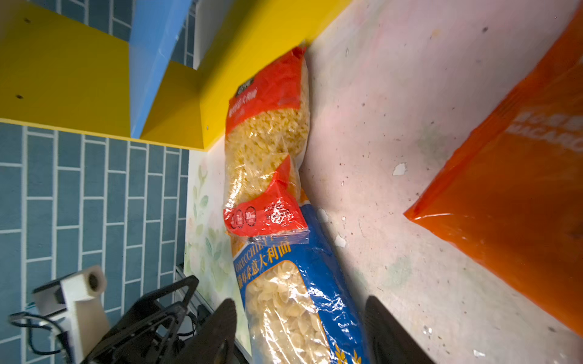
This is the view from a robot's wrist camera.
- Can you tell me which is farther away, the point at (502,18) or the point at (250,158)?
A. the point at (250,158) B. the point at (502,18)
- A.
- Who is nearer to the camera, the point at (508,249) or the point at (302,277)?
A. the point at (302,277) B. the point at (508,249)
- B.
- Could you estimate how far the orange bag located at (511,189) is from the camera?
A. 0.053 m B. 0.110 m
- B.
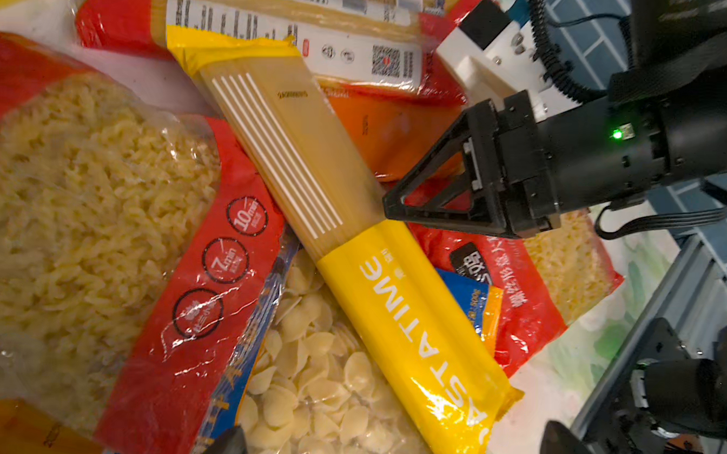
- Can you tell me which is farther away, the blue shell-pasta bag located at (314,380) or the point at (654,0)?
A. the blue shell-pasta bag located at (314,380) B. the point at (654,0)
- A.
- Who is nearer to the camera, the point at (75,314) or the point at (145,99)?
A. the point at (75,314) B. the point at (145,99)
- A.
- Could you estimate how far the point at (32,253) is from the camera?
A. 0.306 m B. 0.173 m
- B.
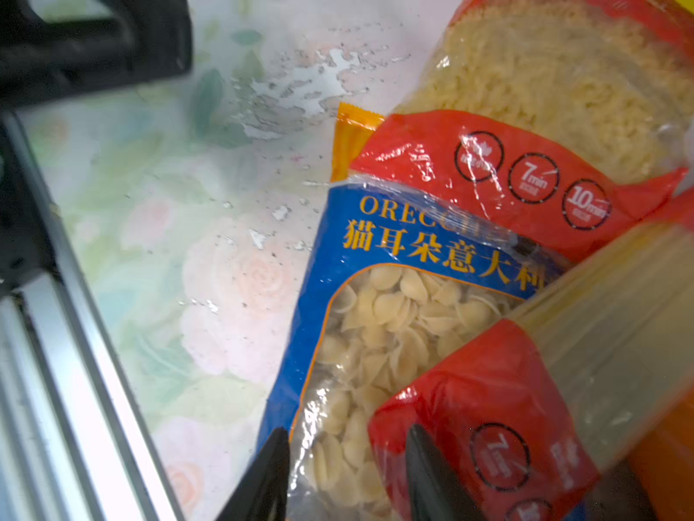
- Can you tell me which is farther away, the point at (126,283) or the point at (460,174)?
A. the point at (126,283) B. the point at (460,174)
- A.
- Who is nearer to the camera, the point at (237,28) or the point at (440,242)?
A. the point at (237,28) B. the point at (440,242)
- B.
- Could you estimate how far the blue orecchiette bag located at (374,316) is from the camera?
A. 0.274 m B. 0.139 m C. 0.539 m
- B.
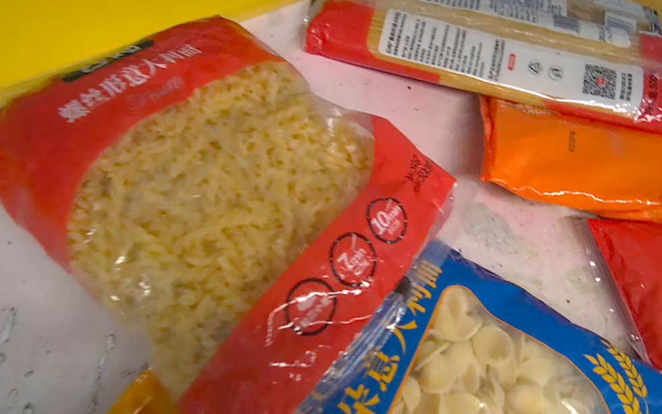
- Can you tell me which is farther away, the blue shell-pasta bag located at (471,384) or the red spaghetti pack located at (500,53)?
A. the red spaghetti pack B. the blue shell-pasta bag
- A.
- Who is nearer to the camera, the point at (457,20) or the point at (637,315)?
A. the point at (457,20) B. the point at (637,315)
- B.
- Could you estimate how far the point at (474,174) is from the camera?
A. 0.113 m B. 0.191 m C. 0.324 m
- C.
